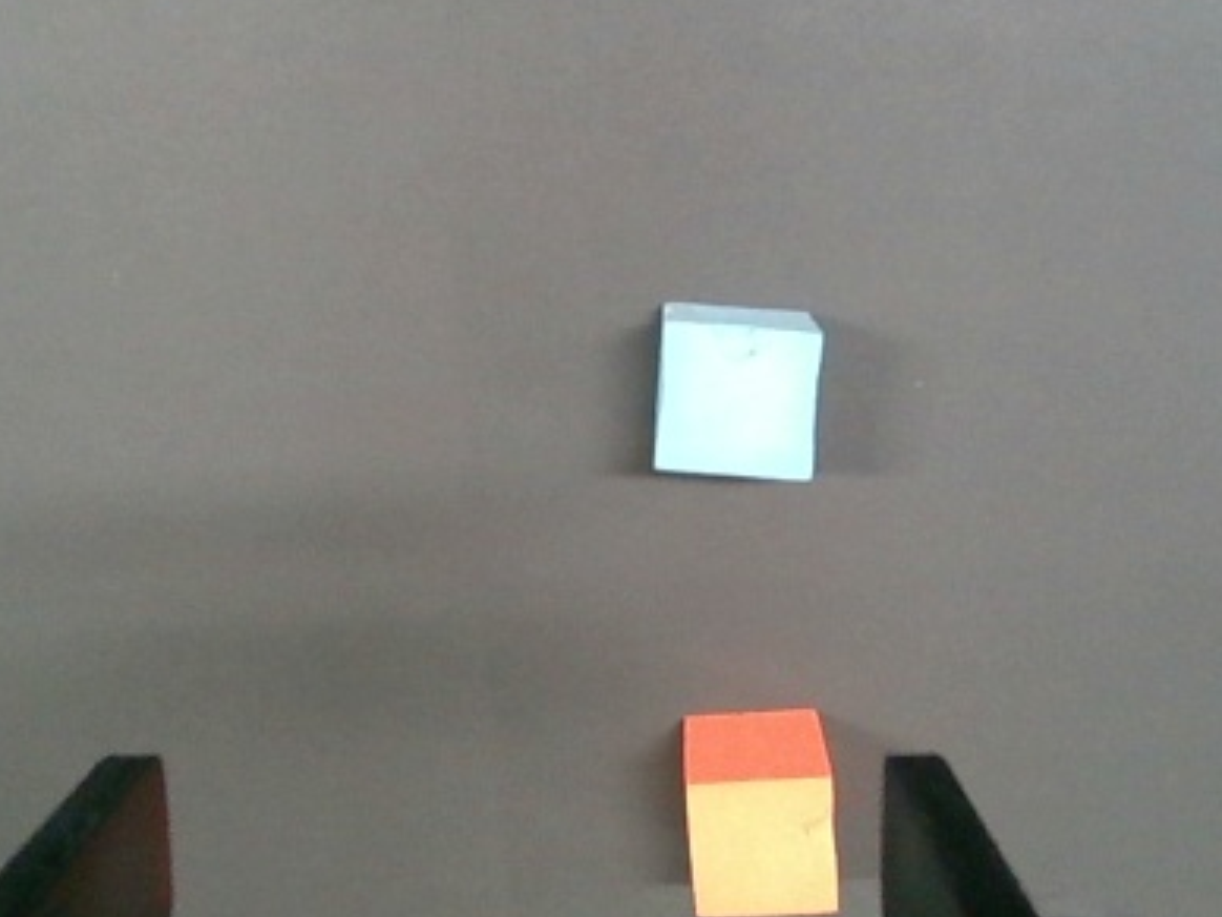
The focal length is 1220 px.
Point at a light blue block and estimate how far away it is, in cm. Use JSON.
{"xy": [738, 370], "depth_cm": 47.9}
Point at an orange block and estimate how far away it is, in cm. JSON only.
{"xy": [757, 770], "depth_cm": 51.1}
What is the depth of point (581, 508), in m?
0.54
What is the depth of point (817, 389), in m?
0.53
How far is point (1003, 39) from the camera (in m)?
0.49
